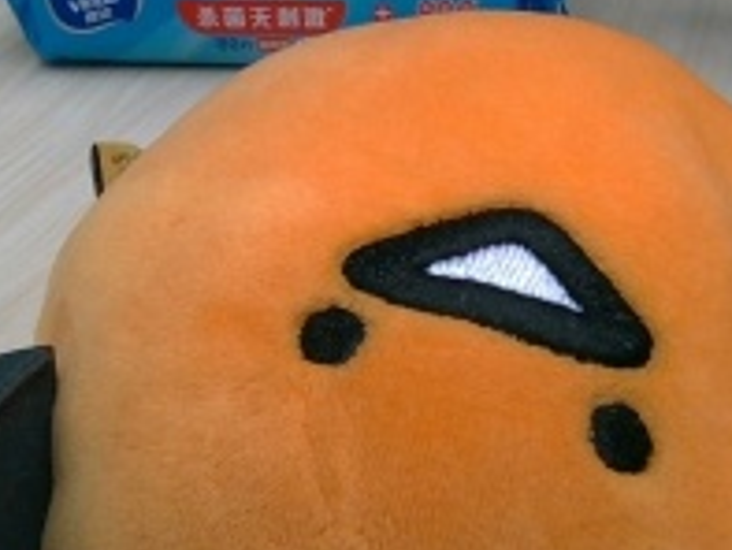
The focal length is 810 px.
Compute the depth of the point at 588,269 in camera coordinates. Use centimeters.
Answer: 7.9 cm.
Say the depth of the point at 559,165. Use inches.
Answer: 3.3 in.
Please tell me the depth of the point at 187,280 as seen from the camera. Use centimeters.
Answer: 8.1 cm.
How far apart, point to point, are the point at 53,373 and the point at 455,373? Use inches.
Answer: 1.7 in.
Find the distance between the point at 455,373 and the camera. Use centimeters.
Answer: 7.5 cm.
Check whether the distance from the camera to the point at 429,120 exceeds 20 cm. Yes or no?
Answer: No.
